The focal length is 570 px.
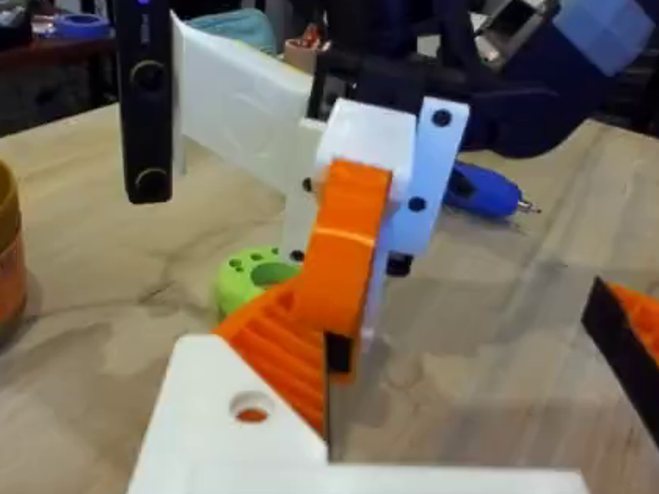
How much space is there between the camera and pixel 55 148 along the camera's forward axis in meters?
0.60

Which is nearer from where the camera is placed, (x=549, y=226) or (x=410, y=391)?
(x=410, y=391)

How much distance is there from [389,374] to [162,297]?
0.17 m

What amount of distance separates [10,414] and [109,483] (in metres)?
0.08

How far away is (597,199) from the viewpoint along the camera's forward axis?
642mm

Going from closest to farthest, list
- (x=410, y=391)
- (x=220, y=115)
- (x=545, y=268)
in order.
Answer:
1. (x=220, y=115)
2. (x=410, y=391)
3. (x=545, y=268)

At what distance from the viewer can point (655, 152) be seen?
789 millimetres

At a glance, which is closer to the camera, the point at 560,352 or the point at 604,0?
the point at 604,0

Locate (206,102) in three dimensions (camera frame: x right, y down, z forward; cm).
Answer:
(-5.8, -6.8, 27.0)

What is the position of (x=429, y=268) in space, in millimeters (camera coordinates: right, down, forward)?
(86, 19, 492)

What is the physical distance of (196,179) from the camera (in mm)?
580

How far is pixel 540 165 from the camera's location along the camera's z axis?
0.71 meters

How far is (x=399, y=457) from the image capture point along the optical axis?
329mm

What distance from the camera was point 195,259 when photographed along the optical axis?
1.521ft

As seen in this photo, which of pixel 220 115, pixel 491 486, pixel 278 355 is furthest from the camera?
pixel 220 115

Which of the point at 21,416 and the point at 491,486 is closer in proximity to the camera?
the point at 491,486

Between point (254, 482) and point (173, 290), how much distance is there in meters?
0.37

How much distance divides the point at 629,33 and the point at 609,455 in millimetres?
243

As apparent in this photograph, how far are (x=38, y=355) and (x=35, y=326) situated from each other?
1.11 inches

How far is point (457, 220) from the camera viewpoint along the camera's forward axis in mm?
568

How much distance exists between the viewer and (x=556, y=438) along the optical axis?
35.2 centimetres

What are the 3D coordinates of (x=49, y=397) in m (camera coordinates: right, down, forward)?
(-0.166, 0.089, 0.334)

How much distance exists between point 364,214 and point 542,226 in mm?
478
